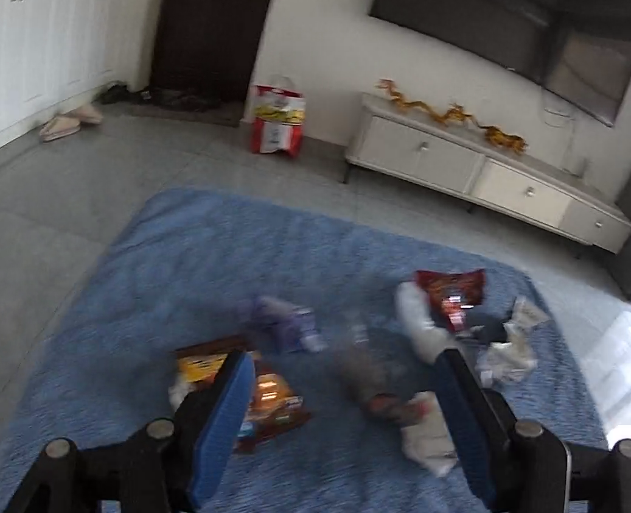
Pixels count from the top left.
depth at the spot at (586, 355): 1.2m
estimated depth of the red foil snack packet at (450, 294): 0.4m
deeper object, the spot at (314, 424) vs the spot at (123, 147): the spot at (123, 147)
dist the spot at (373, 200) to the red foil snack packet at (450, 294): 1.4m
